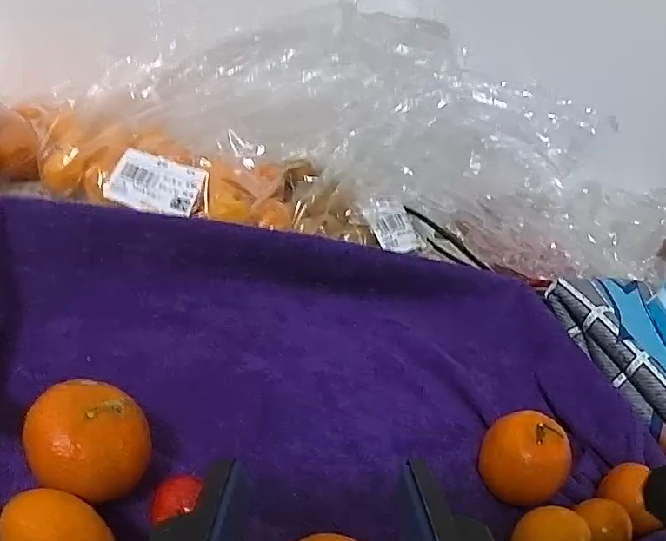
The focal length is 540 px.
depth at the spot at 620,458	24 centimetres
larger camera distance the spot at 427,436 or the spot at 261,13	the spot at 261,13
the spot at 62,226 z distance from camera	23 centimetres
depth reading for the spot at 303,411	22 centimetres
the spot at 80,225 to the spot at 62,226 straight line	1 centimetre
the spot at 80,225 depth from viewpoint	23 centimetres
depth at the spot at 209,58	36 centimetres
distance the spot at 209,58 to the spot at 303,411	27 centimetres
